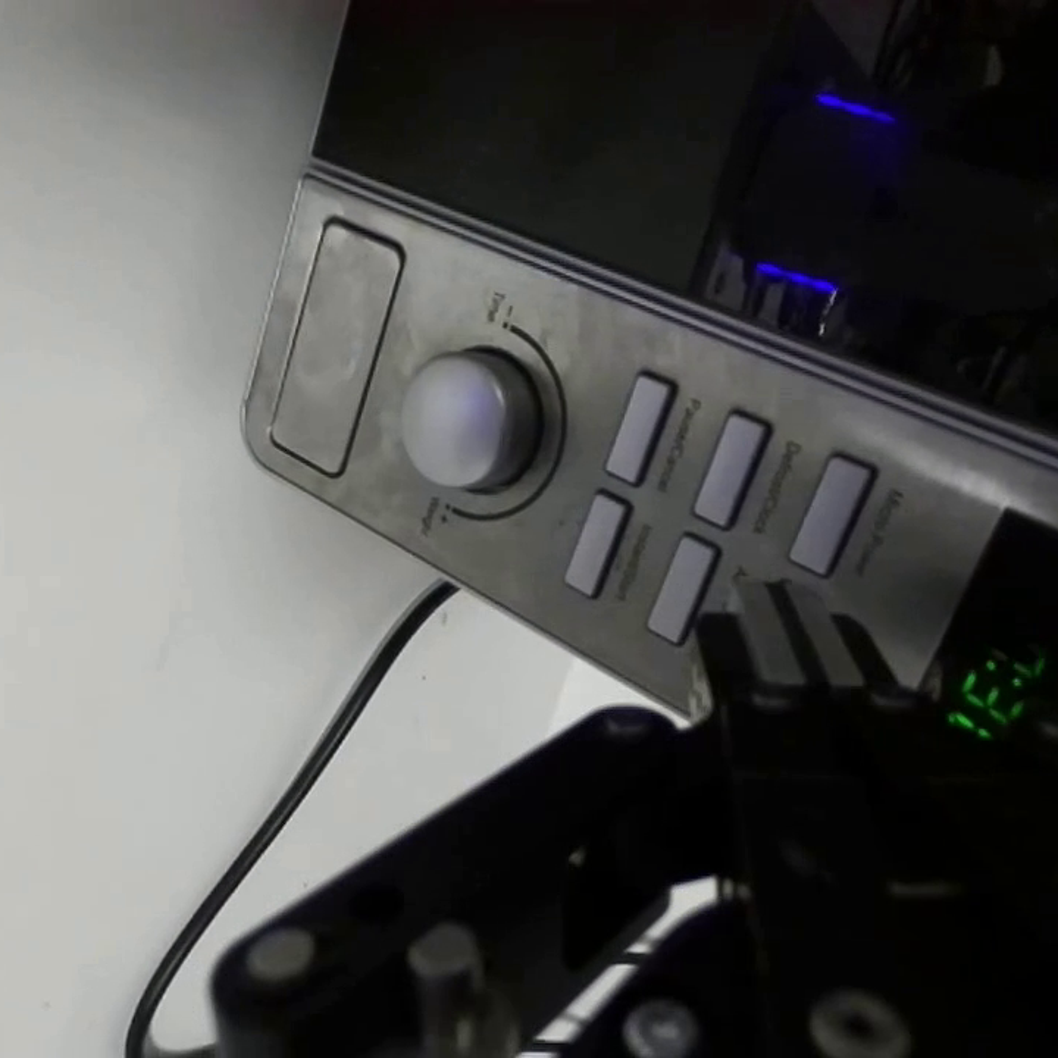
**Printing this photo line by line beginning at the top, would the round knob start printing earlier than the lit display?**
yes

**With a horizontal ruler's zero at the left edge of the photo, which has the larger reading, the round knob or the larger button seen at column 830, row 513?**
the larger button

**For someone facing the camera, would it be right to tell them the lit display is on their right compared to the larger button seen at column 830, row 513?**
no

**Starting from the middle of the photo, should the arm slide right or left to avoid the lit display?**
left

